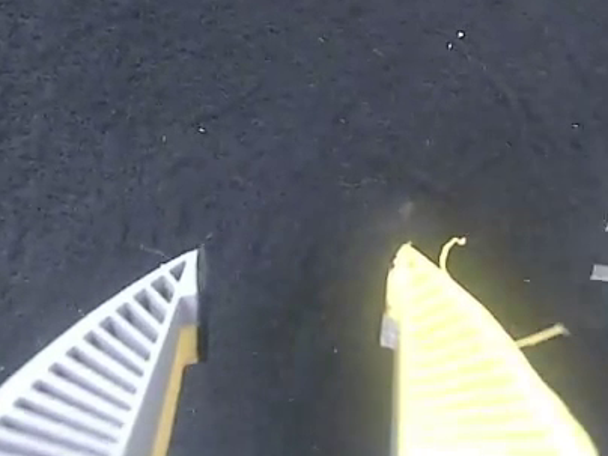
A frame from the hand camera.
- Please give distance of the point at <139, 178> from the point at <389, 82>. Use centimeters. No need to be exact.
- 8 centimeters
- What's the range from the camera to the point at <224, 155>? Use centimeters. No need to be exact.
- 19 centimeters
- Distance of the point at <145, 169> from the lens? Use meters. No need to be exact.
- 0.19 meters
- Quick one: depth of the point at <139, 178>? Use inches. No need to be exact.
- 7 inches
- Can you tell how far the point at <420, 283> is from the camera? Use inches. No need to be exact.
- 4 inches
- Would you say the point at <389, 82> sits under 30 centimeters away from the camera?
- yes
